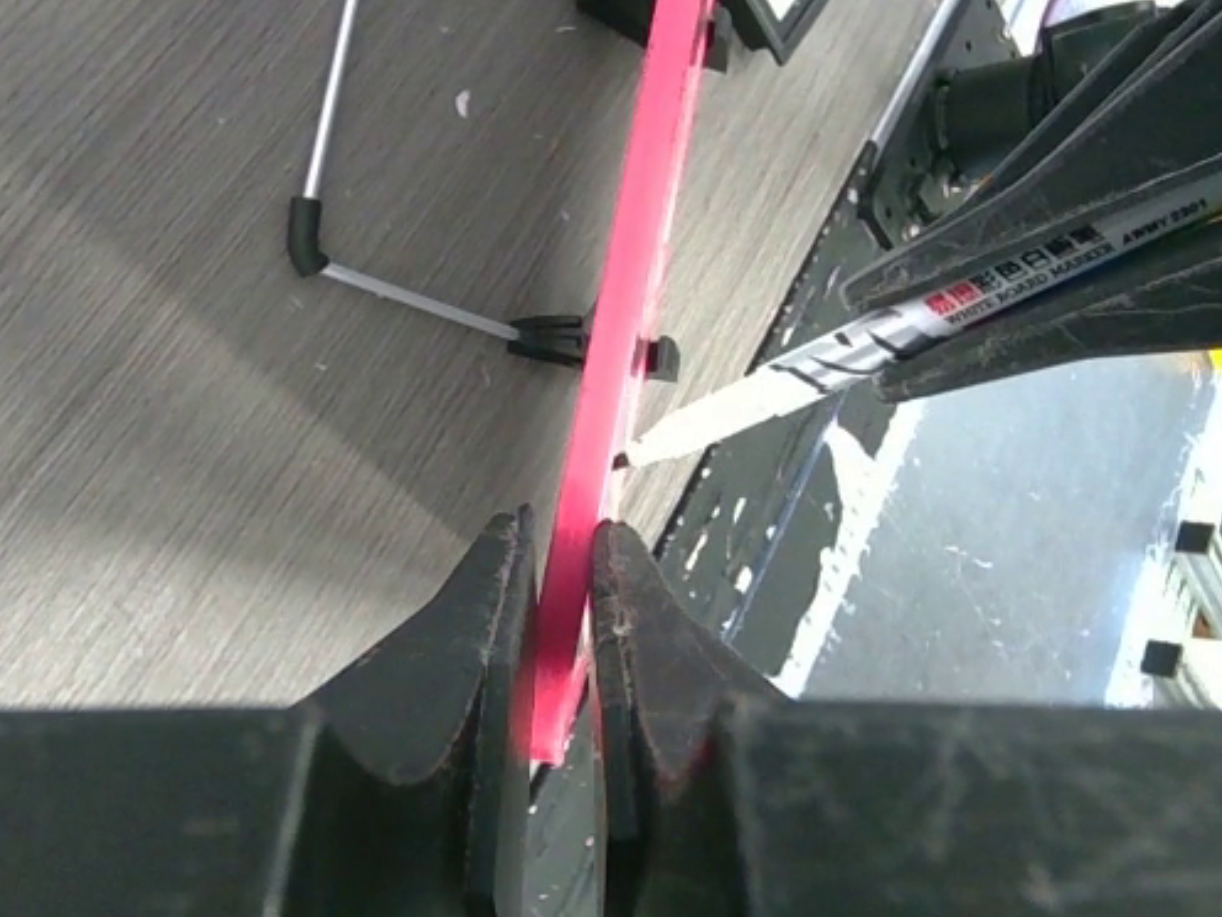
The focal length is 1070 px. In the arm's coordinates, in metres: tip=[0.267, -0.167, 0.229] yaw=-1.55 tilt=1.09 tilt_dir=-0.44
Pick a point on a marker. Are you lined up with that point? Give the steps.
Marker: at (898, 331)
Going straight down, the gripper lands at: (90, 496)
Error right in the picture ≈ 0.068 m
Error up in the picture ≈ 0.034 m
Picture right, in the arm's axes = (cos(yaw), sin(yaw)) = (cos(-1.55), sin(-1.55)) = (0.021, -1.000)
Picture up, in the arm's axes = (-sin(yaw), cos(yaw)) = (1.000, 0.021)
Move = error right · picture right + error up · picture up = 0.068 · (0.021, -1.000) + 0.034 · (1.000, 0.021) = (0.035, -0.067) m
Goal = tip + move = (0.267, -0.167) + (0.035, -0.067) = (0.302, -0.234) m
Length of the move = √(0.035² + (-0.067)²) = 0.076 m
Lined up (within 0.02 m)? 0.076 ≥ 0.02, so no
